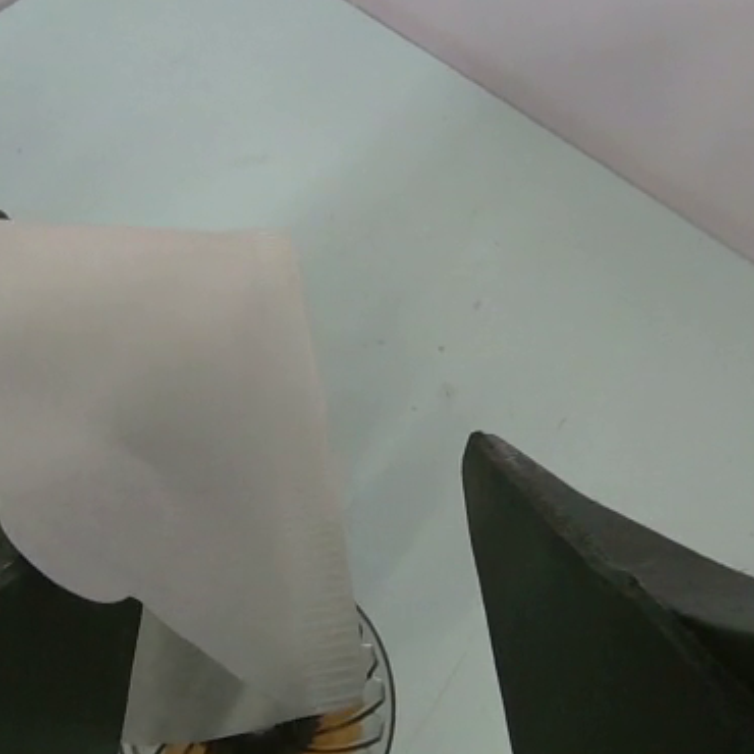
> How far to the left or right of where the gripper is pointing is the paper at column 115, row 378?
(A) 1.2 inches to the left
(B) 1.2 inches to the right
A
